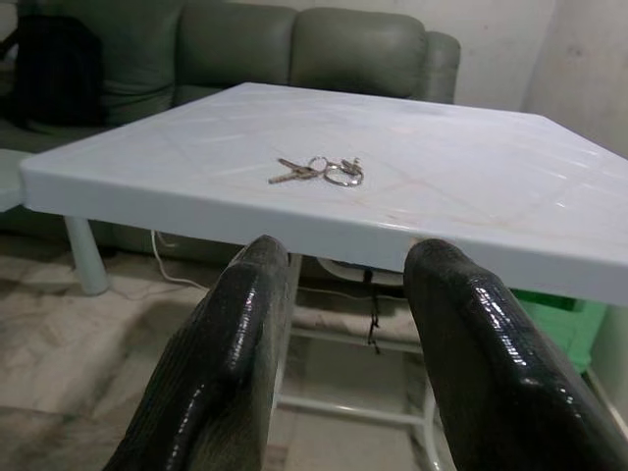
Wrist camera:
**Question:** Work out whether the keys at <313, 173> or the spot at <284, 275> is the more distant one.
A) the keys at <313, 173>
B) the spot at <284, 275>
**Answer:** A

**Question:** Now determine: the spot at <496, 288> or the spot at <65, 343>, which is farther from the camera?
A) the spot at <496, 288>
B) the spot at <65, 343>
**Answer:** B

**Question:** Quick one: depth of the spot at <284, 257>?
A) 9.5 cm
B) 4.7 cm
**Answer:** A

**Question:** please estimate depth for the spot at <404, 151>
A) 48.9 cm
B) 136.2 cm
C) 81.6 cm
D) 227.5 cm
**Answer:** A

